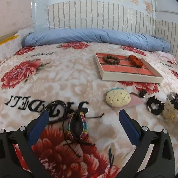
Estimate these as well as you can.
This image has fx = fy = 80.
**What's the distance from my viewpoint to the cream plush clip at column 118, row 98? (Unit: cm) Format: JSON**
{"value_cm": 18.4}

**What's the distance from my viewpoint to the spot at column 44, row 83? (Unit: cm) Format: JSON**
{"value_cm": 26.1}

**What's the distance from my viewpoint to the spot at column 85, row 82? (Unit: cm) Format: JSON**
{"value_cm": 27.6}

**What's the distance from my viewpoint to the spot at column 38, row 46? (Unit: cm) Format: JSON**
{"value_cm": 74.3}

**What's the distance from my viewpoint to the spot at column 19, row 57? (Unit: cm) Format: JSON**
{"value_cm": 49.9}

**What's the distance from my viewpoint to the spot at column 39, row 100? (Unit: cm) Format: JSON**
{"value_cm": 20.7}

